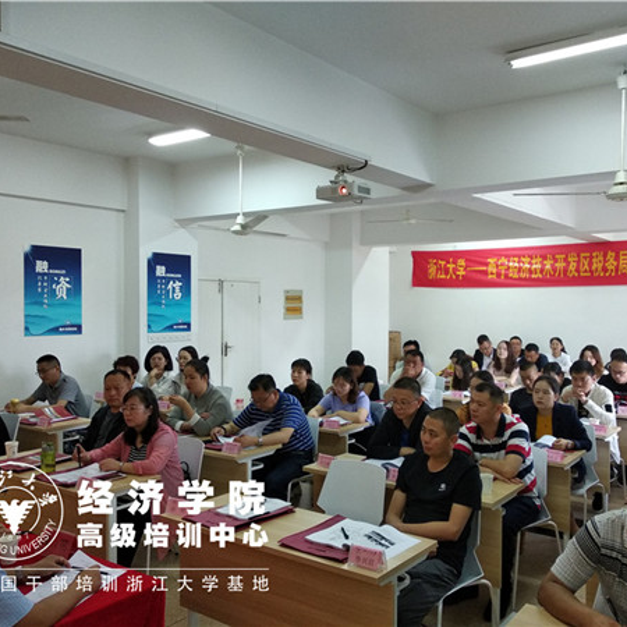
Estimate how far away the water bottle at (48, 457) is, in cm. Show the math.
Opposite edges: (47, 442), (47, 473)
Real size ≈ 18.3 cm
Apparent size = 473 - 442 = 31 px
Focal length ≈ 630 px
Depth = focal length * real size / apparent size = 630 * 18.3 / 31 = 371.9 cm
